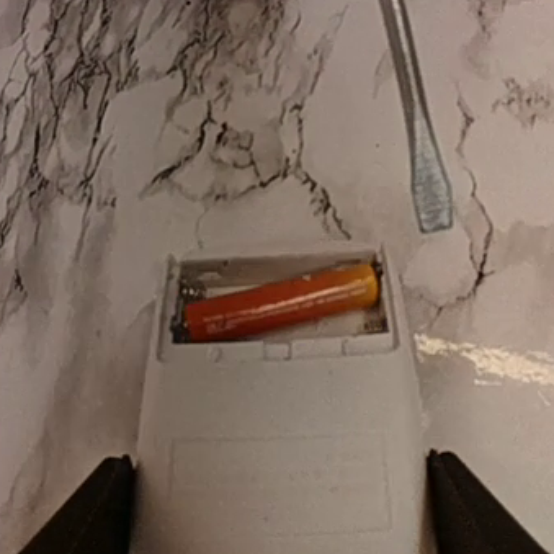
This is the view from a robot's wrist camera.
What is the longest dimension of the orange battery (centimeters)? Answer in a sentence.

I'd guess 4cm.

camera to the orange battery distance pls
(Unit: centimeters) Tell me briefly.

Looks like 12cm.

